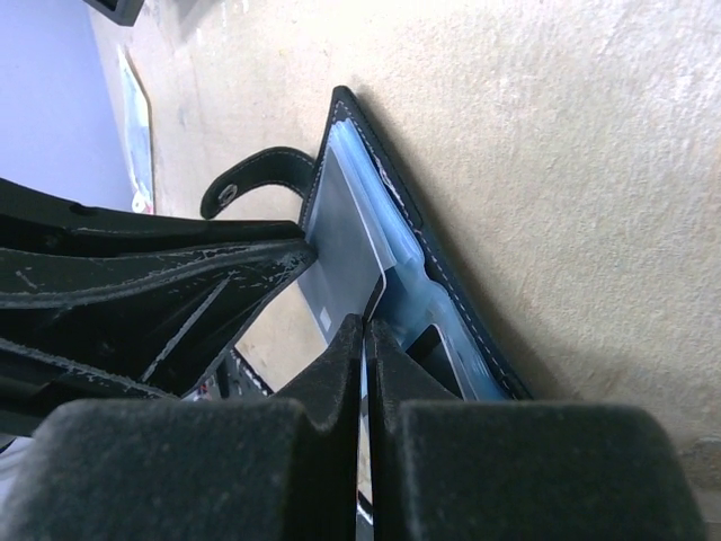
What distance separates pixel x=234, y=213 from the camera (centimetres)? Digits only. 27.9
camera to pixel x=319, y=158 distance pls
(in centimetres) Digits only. 15.3
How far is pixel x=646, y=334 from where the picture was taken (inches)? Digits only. 3.5
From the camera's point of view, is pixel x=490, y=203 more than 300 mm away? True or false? false
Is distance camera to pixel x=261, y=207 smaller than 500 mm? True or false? true
